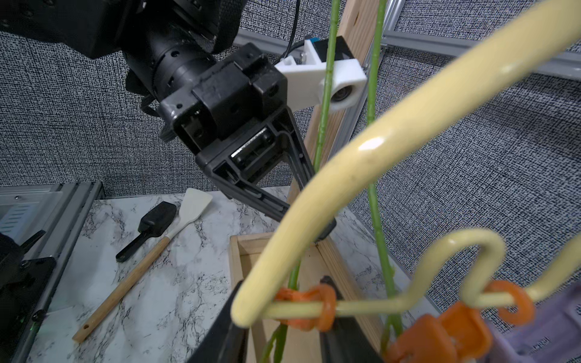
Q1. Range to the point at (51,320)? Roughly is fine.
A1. Roughly 12 inches.

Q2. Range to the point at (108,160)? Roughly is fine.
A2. Roughly 21 inches.

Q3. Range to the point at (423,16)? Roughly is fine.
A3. Roughly 20 inches.

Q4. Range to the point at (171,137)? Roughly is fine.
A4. Roughly 5 inches.

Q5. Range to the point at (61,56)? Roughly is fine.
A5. Roughly 16 inches.

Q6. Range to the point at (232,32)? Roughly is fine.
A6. Roughly 6 inches.

